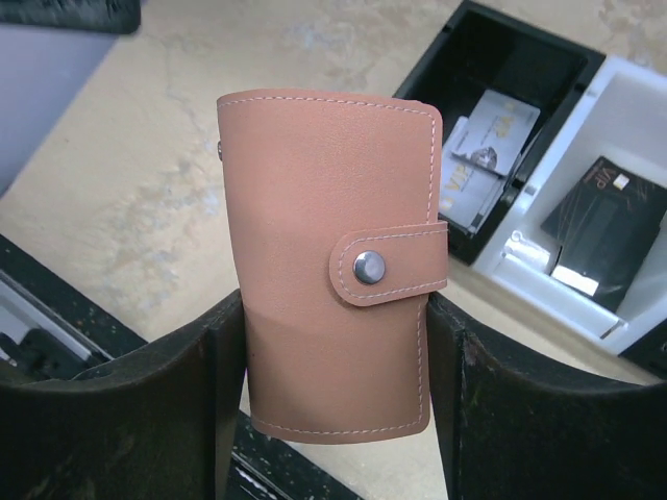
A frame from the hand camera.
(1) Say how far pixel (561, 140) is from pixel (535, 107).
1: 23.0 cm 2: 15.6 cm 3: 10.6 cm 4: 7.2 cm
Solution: 3: 10.6 cm
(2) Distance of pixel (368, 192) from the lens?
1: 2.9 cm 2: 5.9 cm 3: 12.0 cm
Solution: 3: 12.0 cm
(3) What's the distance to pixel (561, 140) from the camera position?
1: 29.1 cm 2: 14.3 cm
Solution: 1: 29.1 cm
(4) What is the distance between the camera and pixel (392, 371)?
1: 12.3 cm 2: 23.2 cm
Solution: 1: 12.3 cm
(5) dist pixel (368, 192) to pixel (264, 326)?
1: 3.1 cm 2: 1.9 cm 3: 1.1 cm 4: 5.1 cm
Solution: 4: 5.1 cm
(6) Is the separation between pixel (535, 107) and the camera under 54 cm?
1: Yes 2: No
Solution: 1: Yes
